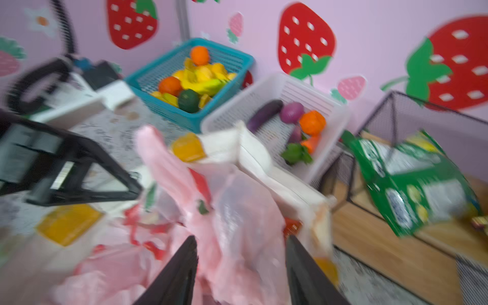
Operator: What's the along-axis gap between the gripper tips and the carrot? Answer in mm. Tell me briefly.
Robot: Around 339 millimeters forward.
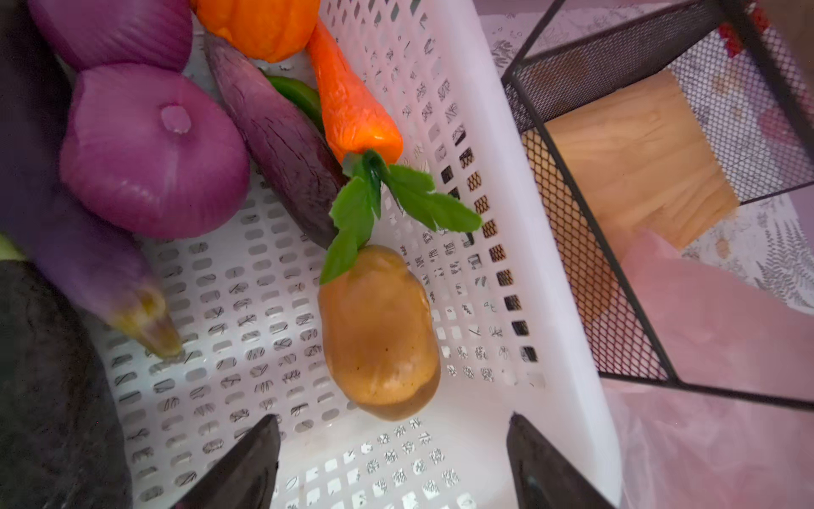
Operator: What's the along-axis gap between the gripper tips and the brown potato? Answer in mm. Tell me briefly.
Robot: Around 45 millimeters forward.
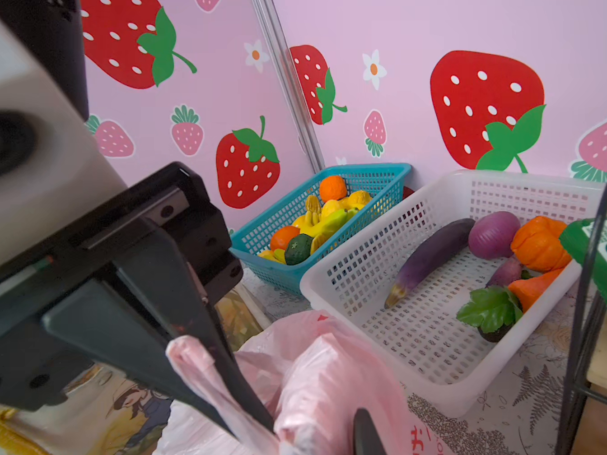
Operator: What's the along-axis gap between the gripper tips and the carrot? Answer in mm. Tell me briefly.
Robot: Around 213 millimeters forward.
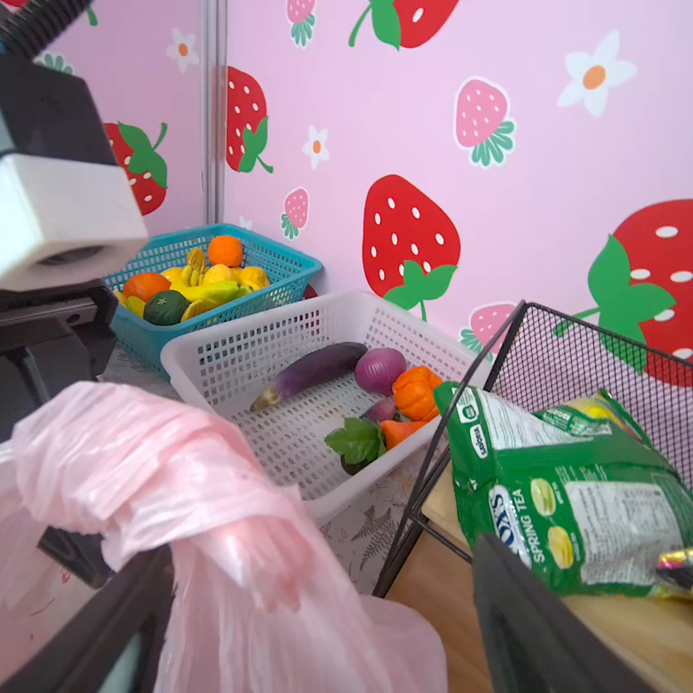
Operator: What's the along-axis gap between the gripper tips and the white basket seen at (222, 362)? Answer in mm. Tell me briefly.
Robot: Around 362 millimeters forward.
